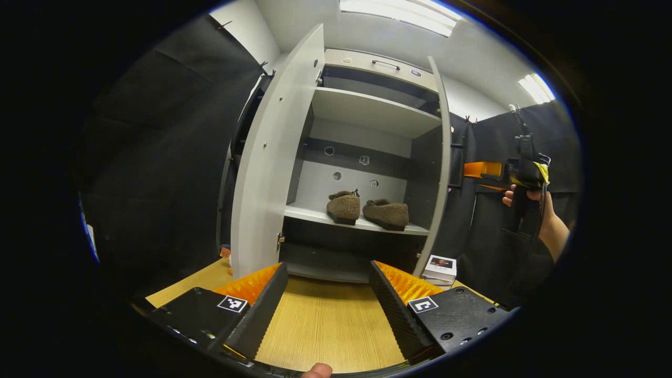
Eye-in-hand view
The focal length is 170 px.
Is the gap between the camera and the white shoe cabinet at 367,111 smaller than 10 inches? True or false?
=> false
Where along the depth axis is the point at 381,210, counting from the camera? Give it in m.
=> 0.481 meters
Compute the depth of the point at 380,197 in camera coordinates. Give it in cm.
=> 76.0 centimeters
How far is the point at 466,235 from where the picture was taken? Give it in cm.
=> 99.5 centimeters
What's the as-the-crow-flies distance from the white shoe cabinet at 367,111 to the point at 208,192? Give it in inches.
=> 37.0 inches
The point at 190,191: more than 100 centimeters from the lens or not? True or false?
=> false
